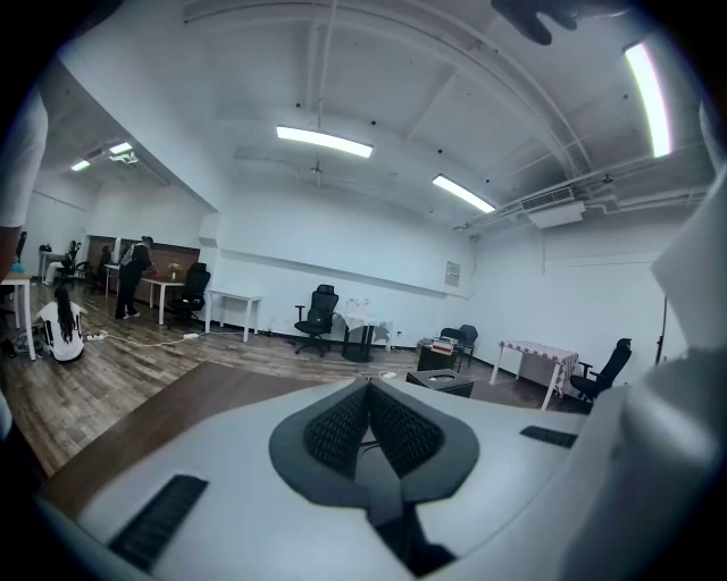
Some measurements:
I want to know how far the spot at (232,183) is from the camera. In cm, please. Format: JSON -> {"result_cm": 257.6}
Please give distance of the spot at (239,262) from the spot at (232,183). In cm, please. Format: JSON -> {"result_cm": 165.2}
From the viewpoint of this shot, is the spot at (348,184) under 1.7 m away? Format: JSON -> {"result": false}
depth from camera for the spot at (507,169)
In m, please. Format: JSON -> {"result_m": 2.046}
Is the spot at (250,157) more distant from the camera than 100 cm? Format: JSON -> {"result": true}
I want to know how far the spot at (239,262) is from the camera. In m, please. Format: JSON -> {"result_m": 2.903}
